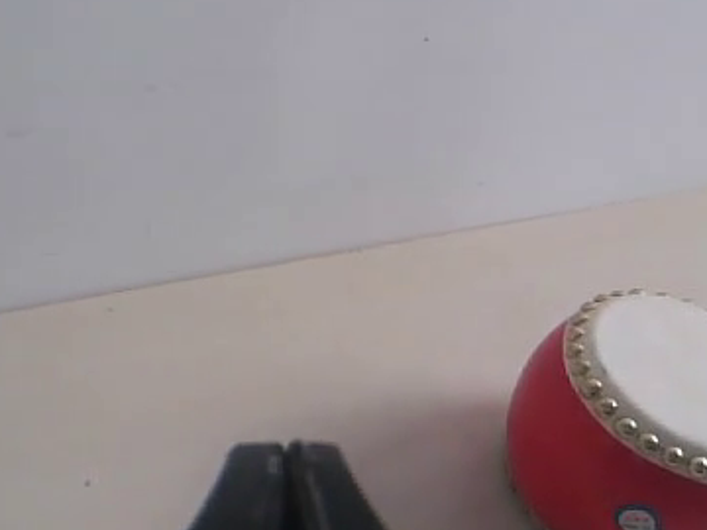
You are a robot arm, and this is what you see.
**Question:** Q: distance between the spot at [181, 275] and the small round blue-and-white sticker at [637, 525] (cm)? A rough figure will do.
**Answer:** 30 centimetres

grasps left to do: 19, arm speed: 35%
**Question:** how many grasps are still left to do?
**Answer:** There are 19 grasps left to do.

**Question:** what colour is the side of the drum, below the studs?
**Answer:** Bright red

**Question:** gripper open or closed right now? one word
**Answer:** Closed

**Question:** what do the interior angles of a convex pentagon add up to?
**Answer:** They add up to 540 degrees.

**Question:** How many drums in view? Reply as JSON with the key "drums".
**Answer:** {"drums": 1}

